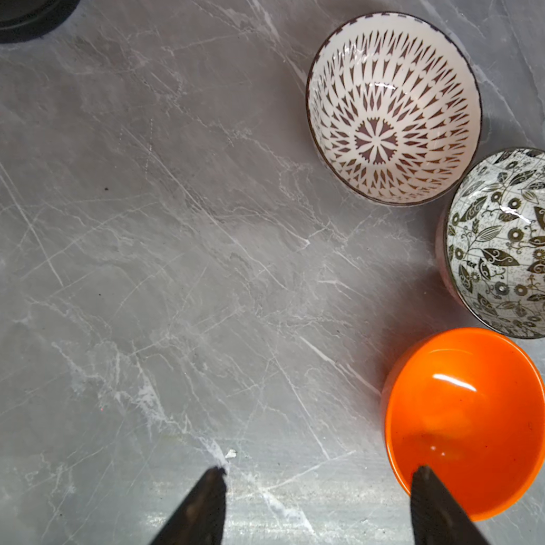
<question>Which side of the photo is the white lattice bowl seen at x=392, y=107 on, left or right?</question>
<answer>right</answer>
<question>To put the leaf-patterned bowl seen at x=525, y=244 dead centre, is aiming the camera a bit more to the right the correct fix?</question>
<answer>yes</answer>
